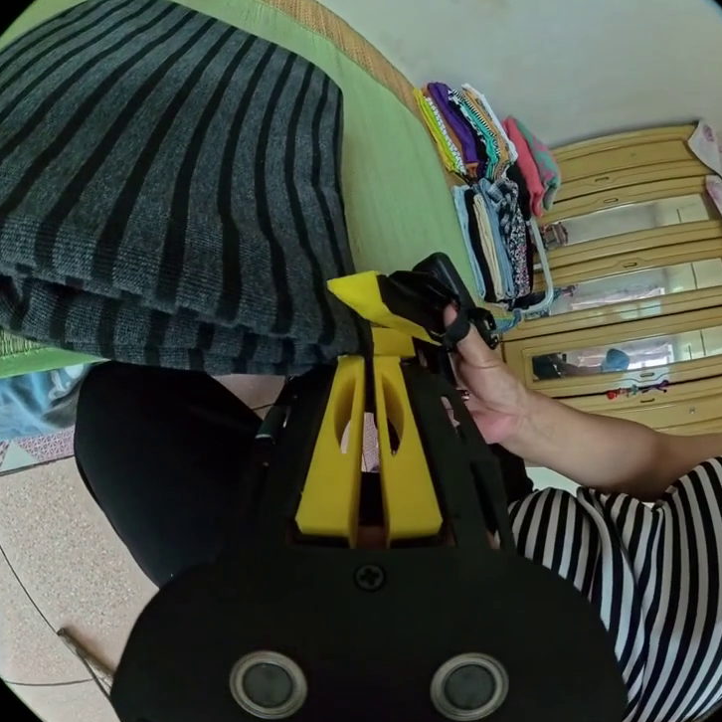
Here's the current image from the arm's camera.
need distance pixel (323, 506) to pixel (453, 482)
[centimetres] Answer: 3.6
Give me the depth of pixel (453, 504). [centimetres] Answer: 6.4
Compute the norm of the vector from pixel (453, 504) to pixel (538, 159). [centimetres] Answer: 123.2
what depth is pixel (521, 253) at
[centimetres] Answer: 75.0
What's the z-distance of pixel (453, 482) from the camera? [centimetres] Answer: 7.0
Which one's nearer, pixel (498, 242) or pixel (323, 506)? Answer: pixel (323, 506)
